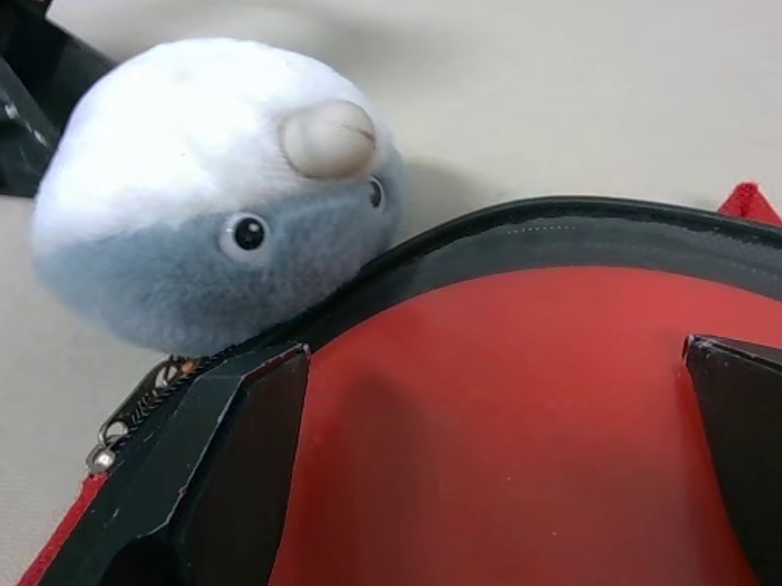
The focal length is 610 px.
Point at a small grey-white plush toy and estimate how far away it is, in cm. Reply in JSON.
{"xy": [220, 189], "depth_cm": 11.4}
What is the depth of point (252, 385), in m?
0.077
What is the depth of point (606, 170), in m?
0.172
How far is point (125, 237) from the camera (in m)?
0.113
